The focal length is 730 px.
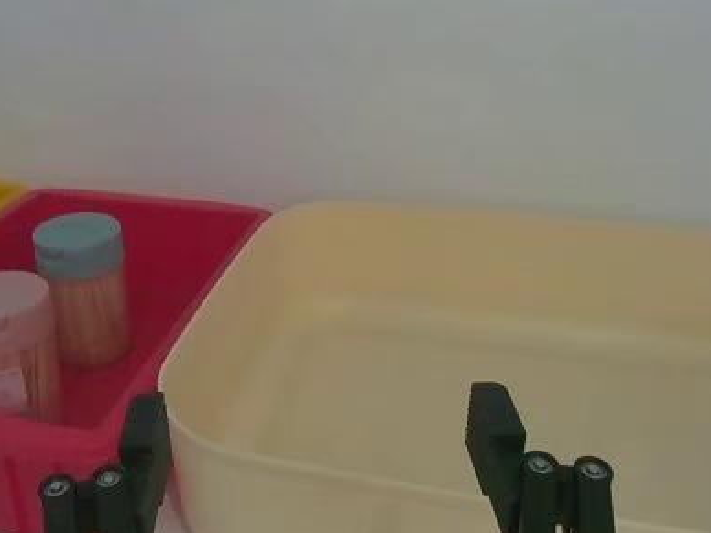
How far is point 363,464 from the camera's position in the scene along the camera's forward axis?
371mm

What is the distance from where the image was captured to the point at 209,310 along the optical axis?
348 millimetres

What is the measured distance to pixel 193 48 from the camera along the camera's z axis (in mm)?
505

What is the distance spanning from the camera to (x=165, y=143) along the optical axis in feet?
1.773

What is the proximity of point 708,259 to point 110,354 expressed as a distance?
372mm

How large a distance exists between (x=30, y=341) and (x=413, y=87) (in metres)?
0.298

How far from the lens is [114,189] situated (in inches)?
22.26

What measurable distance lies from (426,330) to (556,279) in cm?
9.1

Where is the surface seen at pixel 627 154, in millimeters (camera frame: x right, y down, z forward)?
(178, -74, 493)

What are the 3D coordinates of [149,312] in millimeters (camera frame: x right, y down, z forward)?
(-141, 31, 483)

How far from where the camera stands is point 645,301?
1.586ft

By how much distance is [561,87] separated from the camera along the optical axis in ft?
1.574

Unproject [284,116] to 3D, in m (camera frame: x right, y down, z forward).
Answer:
(-0.051, -0.108, 0.517)

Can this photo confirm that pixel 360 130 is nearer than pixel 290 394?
No

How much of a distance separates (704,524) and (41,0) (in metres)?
0.524

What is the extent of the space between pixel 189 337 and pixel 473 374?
0.194m

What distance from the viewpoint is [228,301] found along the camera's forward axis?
1.232 feet

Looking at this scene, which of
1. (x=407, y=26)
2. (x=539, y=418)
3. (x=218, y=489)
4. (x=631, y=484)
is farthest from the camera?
(x=407, y=26)

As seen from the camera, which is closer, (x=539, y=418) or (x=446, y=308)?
(x=539, y=418)

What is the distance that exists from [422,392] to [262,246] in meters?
0.126

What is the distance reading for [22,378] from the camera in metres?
0.335

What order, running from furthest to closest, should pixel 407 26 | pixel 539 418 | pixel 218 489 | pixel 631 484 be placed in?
pixel 407 26 > pixel 539 418 > pixel 631 484 > pixel 218 489
